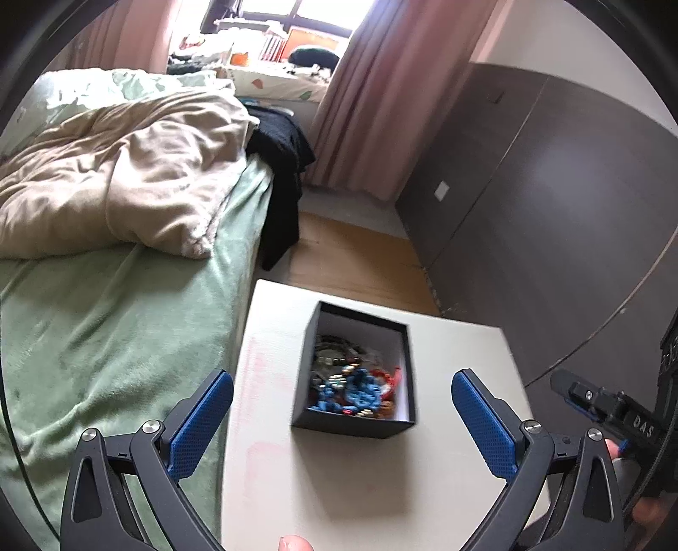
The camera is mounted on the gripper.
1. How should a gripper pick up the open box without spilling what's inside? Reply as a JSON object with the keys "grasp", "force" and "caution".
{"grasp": "close the jaws on two opposite outer sides of the box", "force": "gentle but firm, so the walls do not bend", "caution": "keep it level and lift slowly, because the top is open"}
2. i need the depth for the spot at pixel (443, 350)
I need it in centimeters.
35.5
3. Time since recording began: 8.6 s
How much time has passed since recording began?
8.6 seconds have passed since recording began.
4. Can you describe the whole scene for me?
This is a bedroom seen from between two gripper jaws with blue pads. A bed with green bedding and a crumpled beige blanket is on the left, next to a white table holding an open dark box of colorful, jewelry-like items. Pinkish curtains and a bright window are in the background, with a dark panelled wall on the right.
